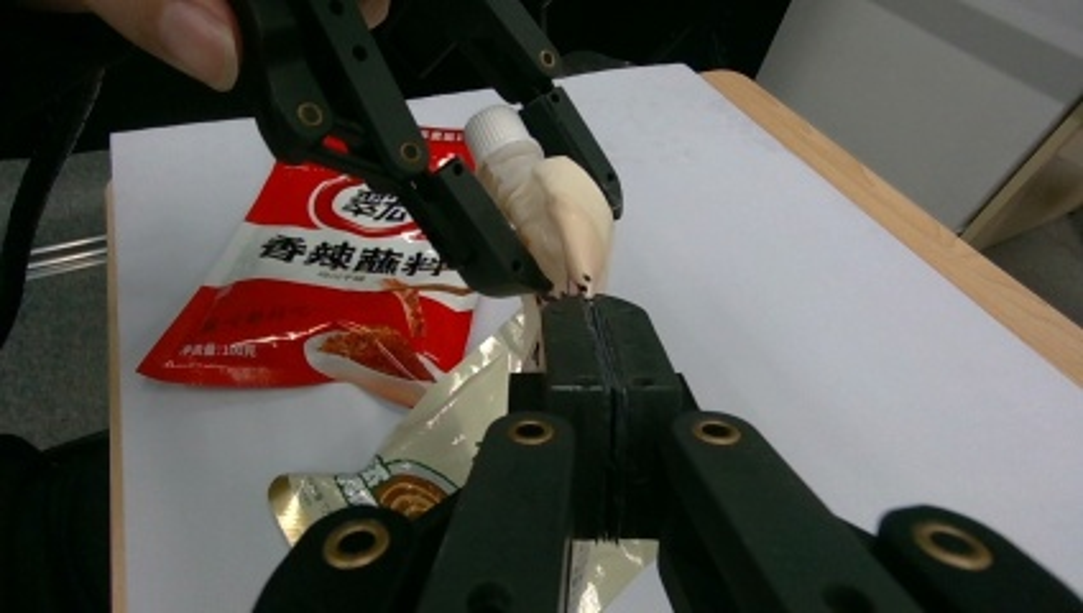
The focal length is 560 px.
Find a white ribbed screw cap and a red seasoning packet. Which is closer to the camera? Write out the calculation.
White ribbed screw cap: pixel (494, 126), depth: about 16.4 cm
Red seasoning packet: pixel (333, 300), depth: about 29.1 cm
Depths: 16.4 < 29.1
Answer: white ribbed screw cap
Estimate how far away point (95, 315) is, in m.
0.993
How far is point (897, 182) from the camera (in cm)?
140.2
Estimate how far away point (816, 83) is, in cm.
149.1
